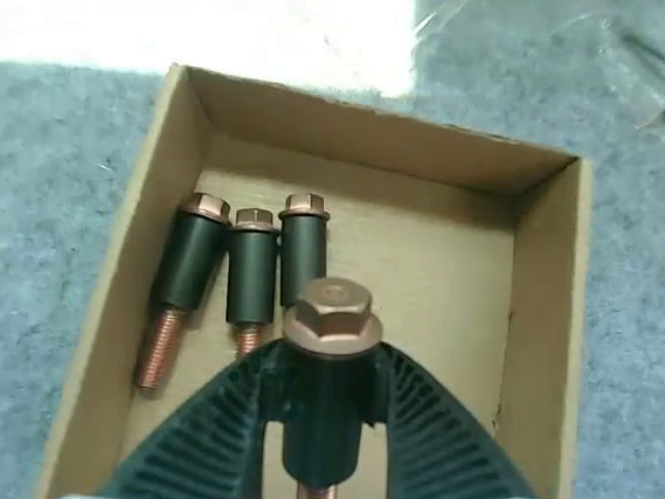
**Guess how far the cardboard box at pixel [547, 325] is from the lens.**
Maybe 19.4 cm.

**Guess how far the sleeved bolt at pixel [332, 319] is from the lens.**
Maybe 10.7 cm.

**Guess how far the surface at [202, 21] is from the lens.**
Maybe 25.5 cm.

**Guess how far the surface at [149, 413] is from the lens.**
Maybe 20.6 cm.

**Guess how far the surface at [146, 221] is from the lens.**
Maybe 18.3 cm.

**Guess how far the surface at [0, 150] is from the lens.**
Maybe 23.0 cm.

